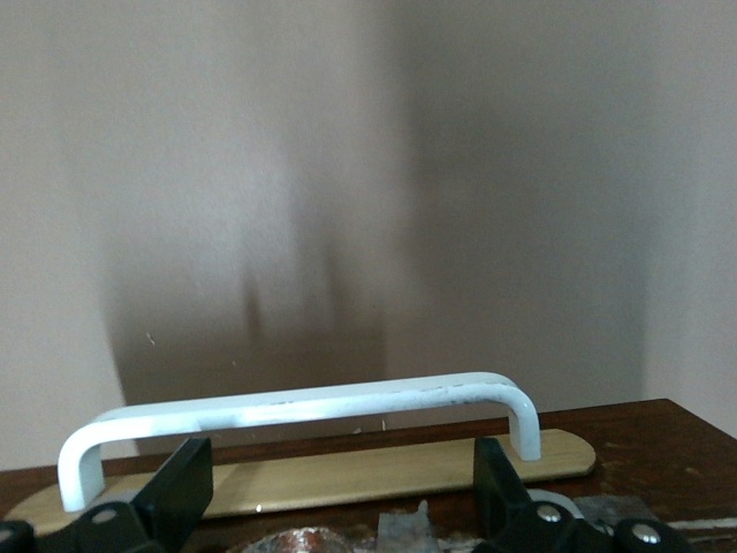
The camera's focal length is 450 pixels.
Relative to the camera, is the handle located at 299,403 farther off than point 316,163?
A: No
B: Yes
Answer:
A
Say the depth of point 226,184.
A: 11 inches
B: 5 inches
C: 23 inches
Answer:
A
Tell me if point 278,256 is beyond 20 inches from the camera.
A: No
B: Yes
Answer:
A
Estimate the distance from the camera to point 542,58.
A: 10 inches
B: 6 inches
C: 17 inches
D: 4 inches
Answer:
A
